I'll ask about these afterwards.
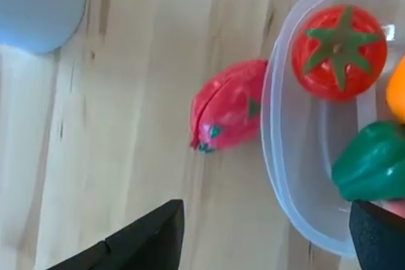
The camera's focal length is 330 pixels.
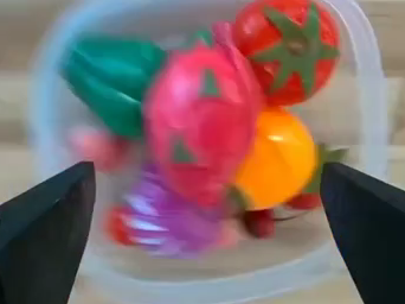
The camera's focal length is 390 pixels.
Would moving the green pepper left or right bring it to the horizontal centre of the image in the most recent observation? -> Right
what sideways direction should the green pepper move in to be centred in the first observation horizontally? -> Left
